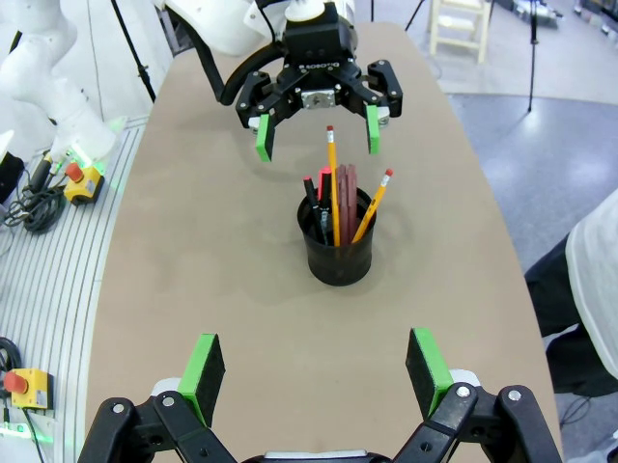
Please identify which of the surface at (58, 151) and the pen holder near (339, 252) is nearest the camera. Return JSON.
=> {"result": "pen holder near (339, 252)"}
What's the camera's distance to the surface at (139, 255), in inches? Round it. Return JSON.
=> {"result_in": 19}
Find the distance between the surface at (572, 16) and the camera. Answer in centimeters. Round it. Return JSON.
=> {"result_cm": 280}
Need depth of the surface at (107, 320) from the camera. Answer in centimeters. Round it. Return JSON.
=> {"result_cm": 43}
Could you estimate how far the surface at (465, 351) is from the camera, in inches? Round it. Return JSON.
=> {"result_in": 15}
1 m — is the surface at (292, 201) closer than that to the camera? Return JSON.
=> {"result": true}
